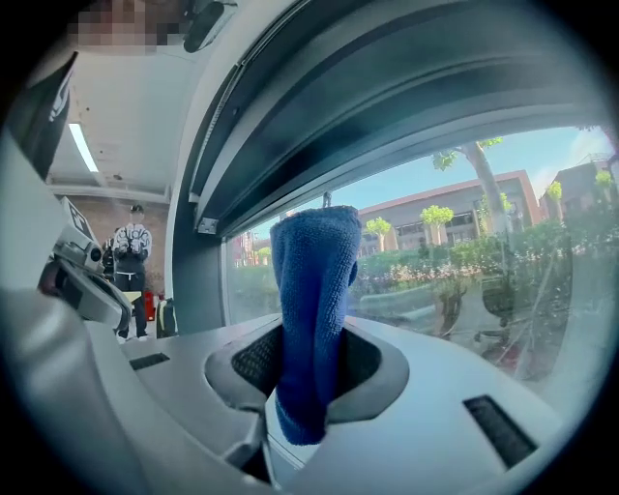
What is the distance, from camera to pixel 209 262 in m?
0.32

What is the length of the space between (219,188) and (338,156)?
5.33 inches

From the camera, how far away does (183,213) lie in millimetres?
280

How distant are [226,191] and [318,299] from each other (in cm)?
16.6

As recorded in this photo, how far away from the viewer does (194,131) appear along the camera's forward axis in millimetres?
297

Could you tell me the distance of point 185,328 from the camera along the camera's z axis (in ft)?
0.82

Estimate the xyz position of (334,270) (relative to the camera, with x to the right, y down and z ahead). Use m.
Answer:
(0.013, 0.013, 0.077)

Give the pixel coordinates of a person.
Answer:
(131, 250)

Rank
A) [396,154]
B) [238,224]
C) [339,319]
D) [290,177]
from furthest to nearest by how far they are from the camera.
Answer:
1. [238,224]
2. [290,177]
3. [396,154]
4. [339,319]

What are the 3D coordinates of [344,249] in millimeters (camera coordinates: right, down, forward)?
(19, 3, 79)

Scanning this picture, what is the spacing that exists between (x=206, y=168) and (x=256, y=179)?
0.15 meters

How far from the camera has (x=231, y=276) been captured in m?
0.33

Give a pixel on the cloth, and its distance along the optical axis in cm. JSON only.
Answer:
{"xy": [311, 301], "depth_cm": 7.4}

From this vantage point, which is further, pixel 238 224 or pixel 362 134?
pixel 238 224

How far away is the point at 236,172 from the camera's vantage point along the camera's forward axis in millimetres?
126

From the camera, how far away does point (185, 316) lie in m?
0.26

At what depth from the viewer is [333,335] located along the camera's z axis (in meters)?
0.07

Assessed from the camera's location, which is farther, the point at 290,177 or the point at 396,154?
the point at 290,177

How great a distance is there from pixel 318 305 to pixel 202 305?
35.9 centimetres
